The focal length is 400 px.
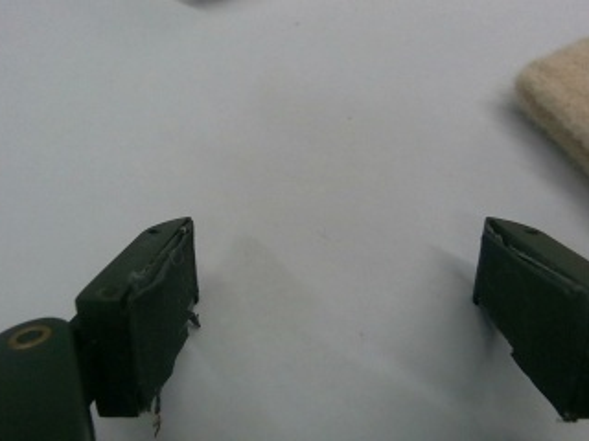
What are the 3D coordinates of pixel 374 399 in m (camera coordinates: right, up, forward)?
(0.020, -0.044, 0.098)

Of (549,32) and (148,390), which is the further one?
(549,32)

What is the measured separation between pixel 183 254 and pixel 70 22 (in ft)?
0.464

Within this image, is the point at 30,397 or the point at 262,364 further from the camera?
the point at 262,364

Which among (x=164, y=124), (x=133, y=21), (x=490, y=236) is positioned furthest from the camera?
(x=133, y=21)

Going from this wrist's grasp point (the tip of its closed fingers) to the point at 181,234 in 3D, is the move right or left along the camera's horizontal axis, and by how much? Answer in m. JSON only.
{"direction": "left", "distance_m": 0.035}

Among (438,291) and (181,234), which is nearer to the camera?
(181,234)

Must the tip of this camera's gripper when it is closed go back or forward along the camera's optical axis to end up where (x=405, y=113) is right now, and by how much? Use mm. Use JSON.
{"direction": "forward", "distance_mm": 27}

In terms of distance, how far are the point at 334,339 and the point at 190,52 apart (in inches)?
4.80

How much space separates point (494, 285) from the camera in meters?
0.084

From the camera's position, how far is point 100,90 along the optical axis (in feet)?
0.488

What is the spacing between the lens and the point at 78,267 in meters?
0.116

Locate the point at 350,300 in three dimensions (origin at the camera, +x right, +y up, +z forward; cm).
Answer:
(1.5, -2.2, 10.9)

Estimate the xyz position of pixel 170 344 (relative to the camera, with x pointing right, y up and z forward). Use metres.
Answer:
(-0.024, -0.024, 0.079)

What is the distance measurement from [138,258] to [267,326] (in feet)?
0.143

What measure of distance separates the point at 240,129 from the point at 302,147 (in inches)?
0.90

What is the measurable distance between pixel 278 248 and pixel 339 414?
46 millimetres

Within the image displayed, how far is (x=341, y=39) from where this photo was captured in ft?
0.518

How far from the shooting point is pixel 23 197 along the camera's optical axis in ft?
0.419

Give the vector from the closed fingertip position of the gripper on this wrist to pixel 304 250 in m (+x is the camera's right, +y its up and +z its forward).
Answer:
(-0.008, -0.002, 0.004)

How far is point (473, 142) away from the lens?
13.2 cm

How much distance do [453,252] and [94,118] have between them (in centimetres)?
12.8

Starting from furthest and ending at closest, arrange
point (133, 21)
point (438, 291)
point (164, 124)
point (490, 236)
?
point (133, 21), point (164, 124), point (438, 291), point (490, 236)

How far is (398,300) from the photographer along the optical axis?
0.356ft

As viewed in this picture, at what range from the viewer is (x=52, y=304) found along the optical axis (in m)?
0.111

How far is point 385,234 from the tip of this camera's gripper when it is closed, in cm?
1.7

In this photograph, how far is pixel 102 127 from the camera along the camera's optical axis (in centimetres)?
14.0
